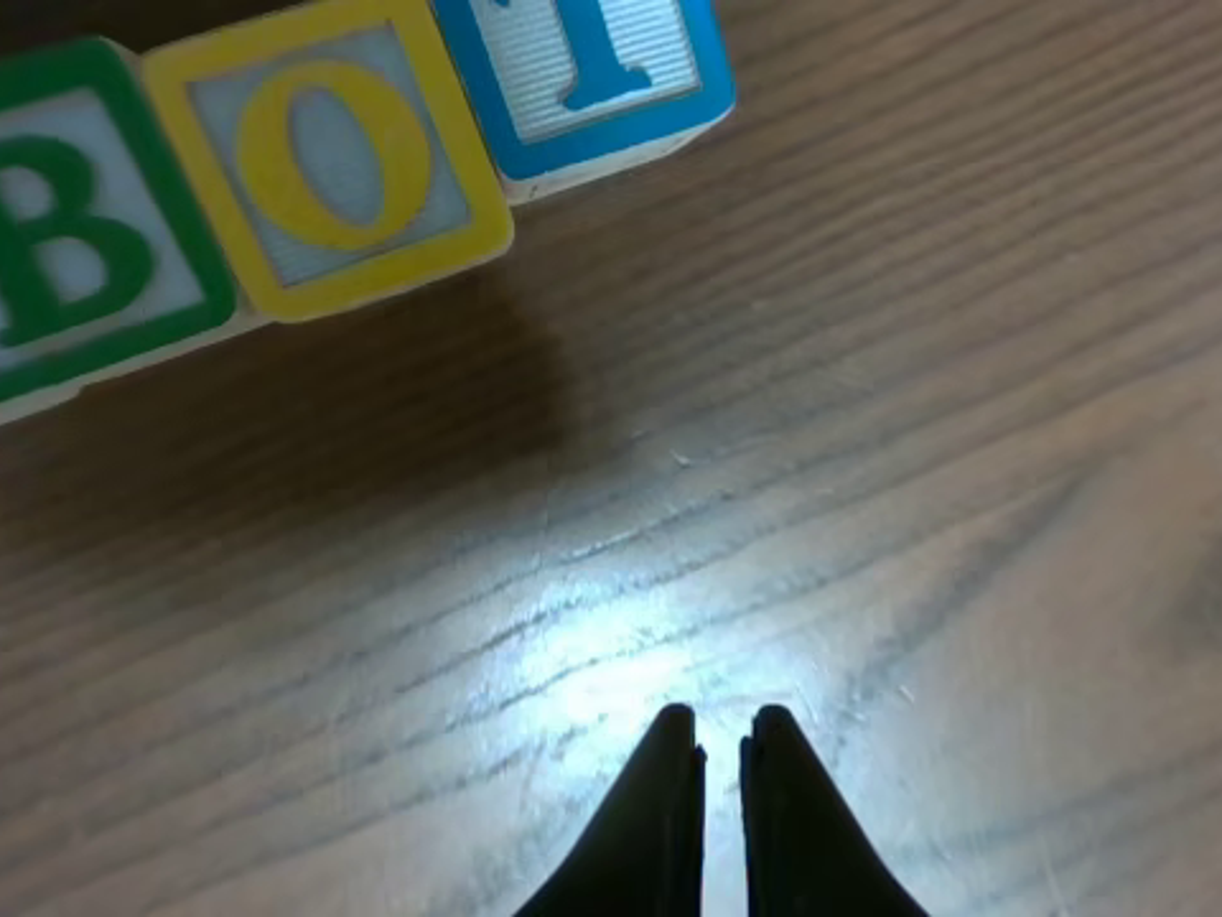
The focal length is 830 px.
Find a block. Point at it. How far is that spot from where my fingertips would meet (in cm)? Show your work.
Where the fingertips would meet: at (707, 753), depth ≈ 9.5 cm
Block: at (311, 100), depth ≈ 8.7 cm
Ahead = object depth − fingertip depth = 8.7 − 9.5 = -0.8 cm
Right of the fingertips ≈ -4.2 cm
Down from the fingertips ≈ -7.2 cm
Distance = √(ahead² + right² + down²) = √((-0.8)² + (-4.2)² + (-7.2)²) = 8.4 cm
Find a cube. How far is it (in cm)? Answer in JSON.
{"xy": [62, 276], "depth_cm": 8.4}
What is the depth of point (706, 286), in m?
0.13
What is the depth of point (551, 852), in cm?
14.5
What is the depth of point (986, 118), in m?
0.14
